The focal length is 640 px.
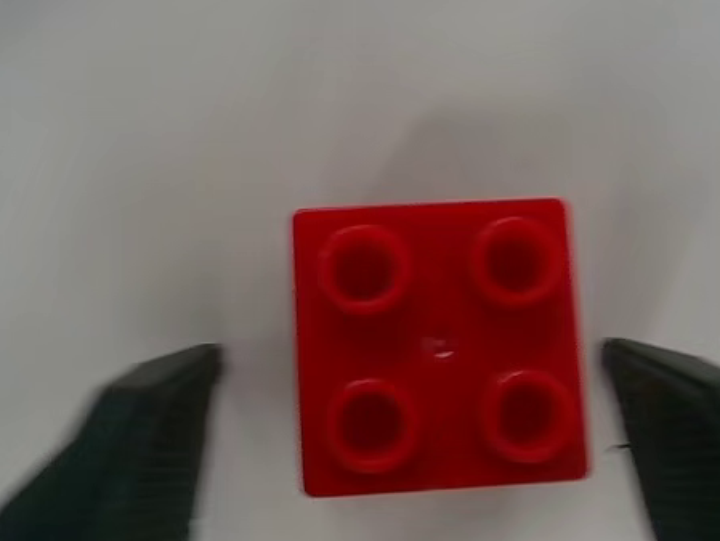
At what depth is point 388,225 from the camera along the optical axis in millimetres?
92

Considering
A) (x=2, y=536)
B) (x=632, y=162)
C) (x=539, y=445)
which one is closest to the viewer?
(x=2, y=536)

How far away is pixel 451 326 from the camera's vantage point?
0.09m

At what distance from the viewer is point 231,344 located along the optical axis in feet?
0.37

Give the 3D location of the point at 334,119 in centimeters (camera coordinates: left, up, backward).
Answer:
(0.5, 2.8, -12.1)

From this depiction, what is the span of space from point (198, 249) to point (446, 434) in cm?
5.7

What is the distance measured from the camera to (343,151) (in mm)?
120

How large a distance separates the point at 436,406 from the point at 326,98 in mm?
64

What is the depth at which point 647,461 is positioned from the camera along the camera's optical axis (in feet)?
0.30

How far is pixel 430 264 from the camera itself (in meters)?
0.09

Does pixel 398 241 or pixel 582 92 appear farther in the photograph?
pixel 582 92

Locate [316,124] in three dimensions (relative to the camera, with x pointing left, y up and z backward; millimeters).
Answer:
(8, 27, -121)

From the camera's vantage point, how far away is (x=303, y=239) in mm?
92

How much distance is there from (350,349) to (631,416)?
45 mm

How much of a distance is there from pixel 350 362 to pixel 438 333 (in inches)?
0.52

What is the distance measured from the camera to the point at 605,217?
114mm

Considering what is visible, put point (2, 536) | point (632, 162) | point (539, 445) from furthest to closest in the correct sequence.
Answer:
1. point (632, 162)
2. point (539, 445)
3. point (2, 536)

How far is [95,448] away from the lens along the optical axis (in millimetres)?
67

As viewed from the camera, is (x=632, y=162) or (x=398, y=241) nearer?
(x=398, y=241)

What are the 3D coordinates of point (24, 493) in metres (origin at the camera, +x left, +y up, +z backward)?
(0.034, -0.022, -0.063)

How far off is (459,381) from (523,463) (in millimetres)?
15
